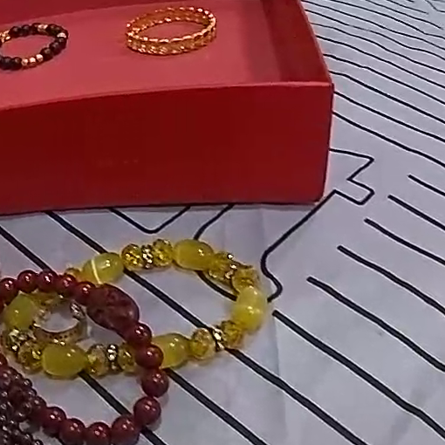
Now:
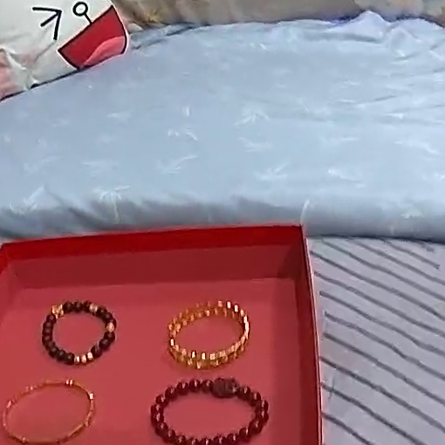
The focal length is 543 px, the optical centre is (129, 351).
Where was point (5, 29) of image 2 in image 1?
out of view
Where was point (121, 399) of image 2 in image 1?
[74, 81]
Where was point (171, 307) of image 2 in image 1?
[127, 19]
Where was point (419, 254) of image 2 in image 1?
out of view
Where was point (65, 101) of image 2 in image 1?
out of view
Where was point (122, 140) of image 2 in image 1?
out of view
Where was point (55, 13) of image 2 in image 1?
out of view
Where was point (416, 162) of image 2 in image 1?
out of view
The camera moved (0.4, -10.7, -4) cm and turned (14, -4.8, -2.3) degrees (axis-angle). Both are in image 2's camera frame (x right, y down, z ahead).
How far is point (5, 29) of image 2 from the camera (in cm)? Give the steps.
Same point in image 1: out of view, so can't triangulate
Depth by eye ≈ 82.4 cm
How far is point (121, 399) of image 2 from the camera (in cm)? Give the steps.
Same point in image 1: (74, 81)
Lens distortion: too large to triangulate
Depth by eye ≈ 33.9 cm
